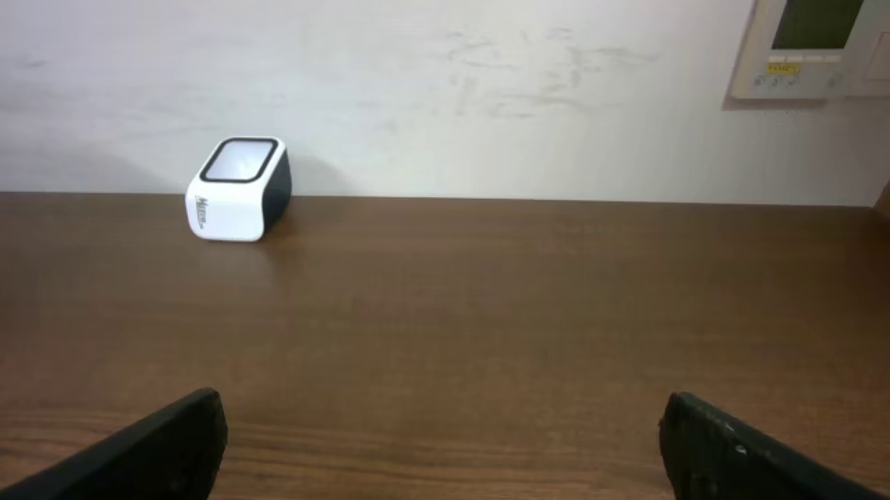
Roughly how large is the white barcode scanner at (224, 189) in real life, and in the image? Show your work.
Actual size: about 12.1 cm
Opposite edges: (188, 189), (291, 189)
Size in pixels = 291 - 188 = 103 px
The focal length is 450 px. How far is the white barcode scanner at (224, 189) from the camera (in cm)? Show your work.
Depth = focal length * actual size / size in pixels = 450 * 12.1 / 103 = 52.9 cm
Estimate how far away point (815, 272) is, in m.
0.466
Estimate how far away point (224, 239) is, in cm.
51.6
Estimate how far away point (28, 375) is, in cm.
33.8
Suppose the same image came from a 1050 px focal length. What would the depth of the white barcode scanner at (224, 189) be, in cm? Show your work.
Depth = focal length * actual size / size in pixels = 1050 * 12.1 / 103 = 123.3 cm
